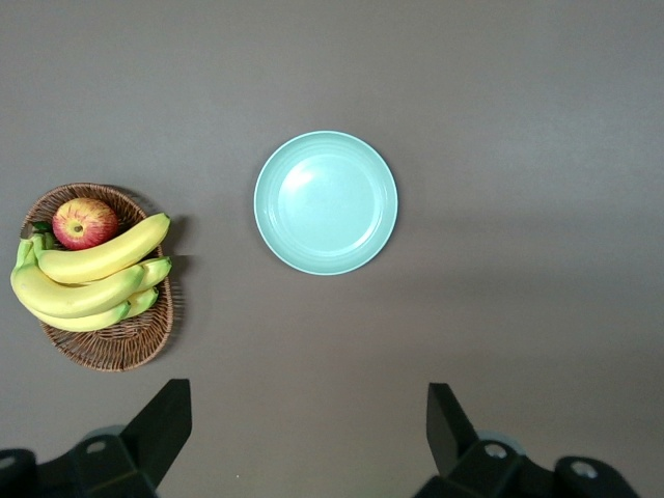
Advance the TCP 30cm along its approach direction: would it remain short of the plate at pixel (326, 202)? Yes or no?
yes
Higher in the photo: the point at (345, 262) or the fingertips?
the point at (345, 262)
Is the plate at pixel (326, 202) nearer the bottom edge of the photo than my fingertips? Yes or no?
no
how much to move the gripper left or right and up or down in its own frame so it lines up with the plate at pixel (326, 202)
0.3cm to the left, 9.8cm up
